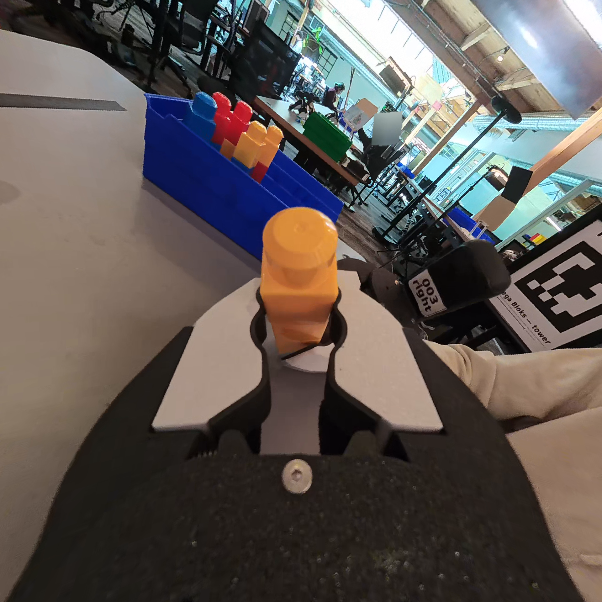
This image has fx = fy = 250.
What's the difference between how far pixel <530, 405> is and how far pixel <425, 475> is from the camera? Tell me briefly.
By about 36.1cm.
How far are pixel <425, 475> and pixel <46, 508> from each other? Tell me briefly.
Straight line: 20.1cm.
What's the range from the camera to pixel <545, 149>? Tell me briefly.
423.8cm.
